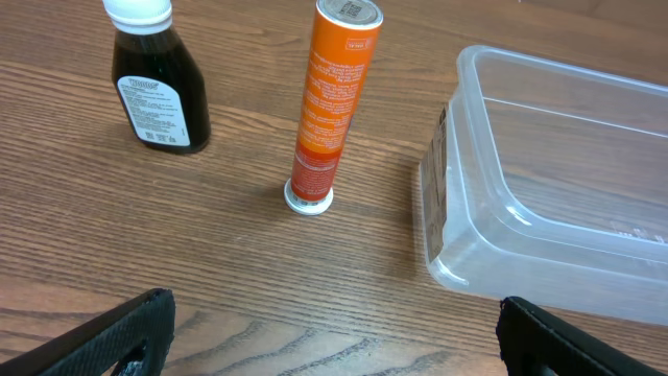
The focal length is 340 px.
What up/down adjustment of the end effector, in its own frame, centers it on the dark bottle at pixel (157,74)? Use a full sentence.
The up/down offset of the dark bottle at pixel (157,74) from the tool axis, in the gripper's frame, is 0.047 m up.
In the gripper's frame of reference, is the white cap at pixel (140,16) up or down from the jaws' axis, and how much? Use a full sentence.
The gripper's vertical error to the white cap at pixel (140,16), expressed in its own frame, is 0.076 m up.
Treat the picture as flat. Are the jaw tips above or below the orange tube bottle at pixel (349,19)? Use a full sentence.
The jaw tips appear below the orange tube bottle at pixel (349,19) in the picture.
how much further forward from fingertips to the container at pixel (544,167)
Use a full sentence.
In the gripper's forward direction, the gap from the tips to the container at pixel (544,167) measures 0.215 m.
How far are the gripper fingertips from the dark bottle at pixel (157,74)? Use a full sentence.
The dark bottle at pixel (157,74) sits 0.166 m from the gripper's fingertips.
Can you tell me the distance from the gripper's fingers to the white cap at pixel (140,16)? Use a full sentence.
The gap from the gripper tips to the white cap at pixel (140,16) is around 0.165 m.
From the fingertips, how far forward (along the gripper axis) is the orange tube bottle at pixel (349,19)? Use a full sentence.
The approach depth from the fingertips to the orange tube bottle at pixel (349,19) is about 0.074 m.
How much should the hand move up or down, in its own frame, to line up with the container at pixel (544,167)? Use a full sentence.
In the gripper's own frame, the vertical correction needed to align with the container at pixel (544,167) is 0.046 m down.
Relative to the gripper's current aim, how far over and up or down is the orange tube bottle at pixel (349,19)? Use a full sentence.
The lateral and vertical move bringing the gripper in line with the orange tube bottle at pixel (349,19) is 0.006 m right and 0.074 m up.
